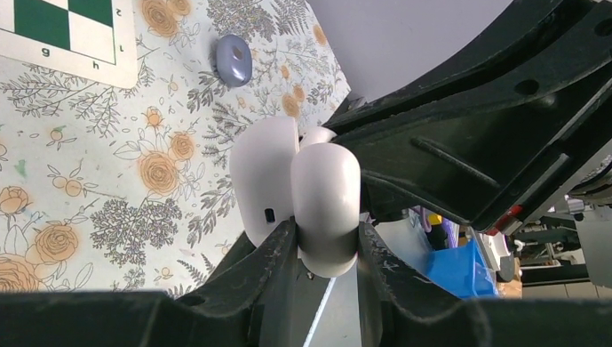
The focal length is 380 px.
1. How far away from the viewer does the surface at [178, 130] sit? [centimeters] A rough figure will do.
Approximately 40 centimeters.
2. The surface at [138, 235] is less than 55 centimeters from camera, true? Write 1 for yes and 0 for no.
1
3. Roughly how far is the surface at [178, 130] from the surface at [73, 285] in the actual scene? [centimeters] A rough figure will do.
Approximately 17 centimeters.
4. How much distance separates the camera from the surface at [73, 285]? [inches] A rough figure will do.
Approximately 11 inches.
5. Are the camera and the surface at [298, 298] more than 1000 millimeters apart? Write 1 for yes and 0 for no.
0
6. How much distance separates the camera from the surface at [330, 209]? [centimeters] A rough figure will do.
Approximately 12 centimeters.
